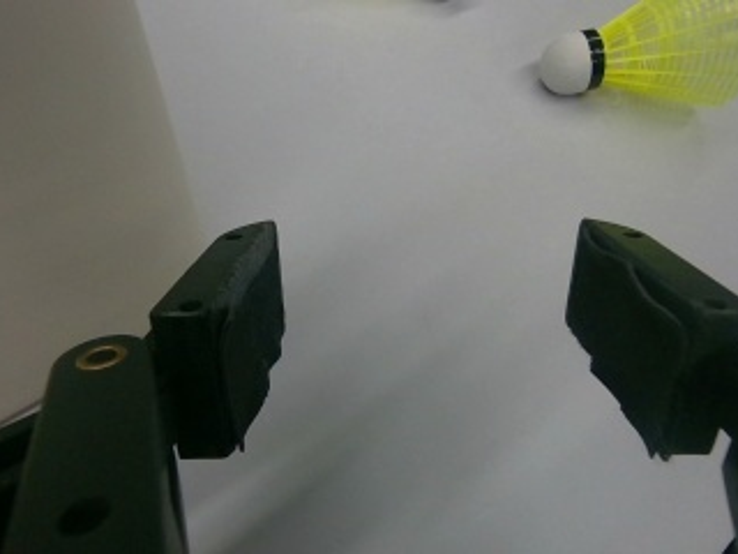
**Question:** Looking at this photo, what's the depth of the spot at pixel (416, 215)? Report lengths in inches. Answer in JSON.
**Answer:** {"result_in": 8}

**Question:** whats closer to the camera the spot at pixel (370, 502) or the spot at pixel (547, 137)
Answer in JSON.
**Answer:** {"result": "spot at pixel (370, 502)"}

**Question:** what depth is the spot at pixel (31, 167) at
Report lengths in inches. Answer in JSON.
**Answer:** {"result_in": 3}

**Question:** How far is it from the spot at pixel (72, 137) over to the spot at pixel (261, 105)? Report lengths in inches. Answer in JSON.
**Answer:** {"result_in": 5}

